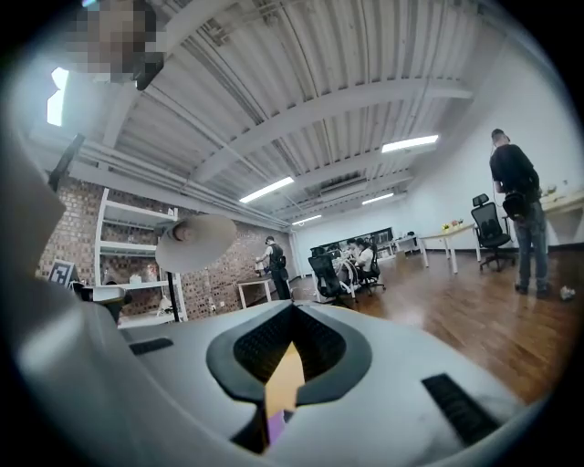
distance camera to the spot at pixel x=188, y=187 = 2.03m
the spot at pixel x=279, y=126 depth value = 1.59m
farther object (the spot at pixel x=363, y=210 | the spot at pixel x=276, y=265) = the spot at pixel x=363, y=210
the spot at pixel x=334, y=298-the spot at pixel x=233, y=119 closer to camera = the spot at pixel x=233, y=119
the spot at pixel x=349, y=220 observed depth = 4.77m
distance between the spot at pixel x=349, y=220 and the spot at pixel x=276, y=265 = 3.30m
